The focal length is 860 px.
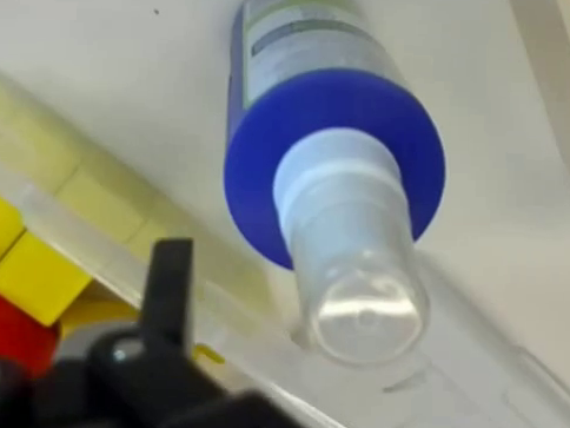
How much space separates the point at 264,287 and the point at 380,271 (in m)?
0.205

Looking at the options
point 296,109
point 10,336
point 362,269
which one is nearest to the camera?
point 362,269

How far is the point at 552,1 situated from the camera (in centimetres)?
26.5

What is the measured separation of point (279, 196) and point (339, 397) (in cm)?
21.4

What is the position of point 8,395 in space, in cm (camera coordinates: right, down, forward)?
(-3.5, 2.3, 10.7)

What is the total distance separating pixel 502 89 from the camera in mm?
334

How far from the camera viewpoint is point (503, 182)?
0.350 metres

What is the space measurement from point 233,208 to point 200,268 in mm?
121

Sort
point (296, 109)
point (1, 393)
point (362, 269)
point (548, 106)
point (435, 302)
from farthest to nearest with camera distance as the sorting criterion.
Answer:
1. point (435, 302)
2. point (548, 106)
3. point (296, 109)
4. point (362, 269)
5. point (1, 393)

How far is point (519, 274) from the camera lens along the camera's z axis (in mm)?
368

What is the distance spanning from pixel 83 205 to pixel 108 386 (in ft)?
0.575

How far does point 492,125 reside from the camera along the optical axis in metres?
0.340

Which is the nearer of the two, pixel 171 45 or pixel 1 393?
pixel 1 393

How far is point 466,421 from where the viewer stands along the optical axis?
38.5 centimetres

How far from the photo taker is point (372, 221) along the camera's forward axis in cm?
16.2

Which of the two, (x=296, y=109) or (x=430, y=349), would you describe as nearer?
(x=296, y=109)

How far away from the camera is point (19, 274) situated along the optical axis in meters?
0.308

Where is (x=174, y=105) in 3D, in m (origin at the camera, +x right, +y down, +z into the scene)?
(-0.043, -0.042, 0.330)

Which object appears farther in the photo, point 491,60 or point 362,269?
point 491,60

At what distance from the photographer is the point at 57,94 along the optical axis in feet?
1.071

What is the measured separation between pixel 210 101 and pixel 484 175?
0.370ft

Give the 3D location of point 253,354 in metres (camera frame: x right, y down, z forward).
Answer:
(-0.010, 0.045, 0.278)

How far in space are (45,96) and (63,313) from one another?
0.083 meters
